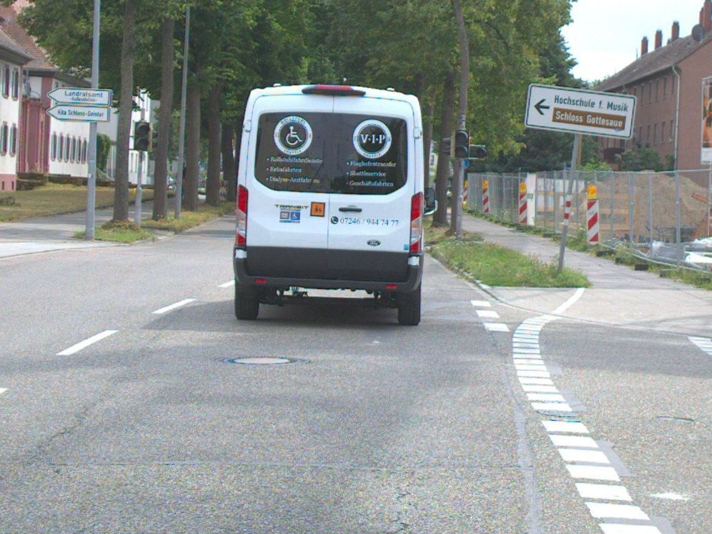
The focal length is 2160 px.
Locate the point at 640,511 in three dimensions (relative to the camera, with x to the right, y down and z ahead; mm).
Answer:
(1336, 1139, 10181)

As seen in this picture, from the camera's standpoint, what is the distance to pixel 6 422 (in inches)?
516

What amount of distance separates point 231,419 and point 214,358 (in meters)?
4.60

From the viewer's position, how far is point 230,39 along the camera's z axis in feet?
246

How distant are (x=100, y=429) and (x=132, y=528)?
12.6 feet

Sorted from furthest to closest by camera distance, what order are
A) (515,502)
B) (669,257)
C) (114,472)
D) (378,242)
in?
(669,257) > (378,242) > (114,472) > (515,502)

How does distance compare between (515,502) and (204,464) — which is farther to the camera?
(204,464)

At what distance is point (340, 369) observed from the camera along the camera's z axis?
17249 millimetres

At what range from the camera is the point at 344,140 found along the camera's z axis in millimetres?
21701

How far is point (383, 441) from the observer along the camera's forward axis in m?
12.6

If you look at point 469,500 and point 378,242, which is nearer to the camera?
point 469,500

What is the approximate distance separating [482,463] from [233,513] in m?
2.38

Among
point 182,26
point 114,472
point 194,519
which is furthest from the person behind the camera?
point 182,26

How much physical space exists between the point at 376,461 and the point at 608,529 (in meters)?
2.28

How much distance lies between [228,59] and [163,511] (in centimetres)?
6770

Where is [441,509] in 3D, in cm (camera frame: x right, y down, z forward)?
(39, 111, 994)

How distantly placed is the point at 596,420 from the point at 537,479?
9.93 feet

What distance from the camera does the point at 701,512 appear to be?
10274 millimetres

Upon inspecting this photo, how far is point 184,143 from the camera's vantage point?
6453cm

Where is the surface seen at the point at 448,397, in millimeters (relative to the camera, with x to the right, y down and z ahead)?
(645, 907, 15120)

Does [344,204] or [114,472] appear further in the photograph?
[344,204]

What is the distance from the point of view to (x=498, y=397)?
15267 mm

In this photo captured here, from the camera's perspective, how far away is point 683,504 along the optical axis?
34.8 ft
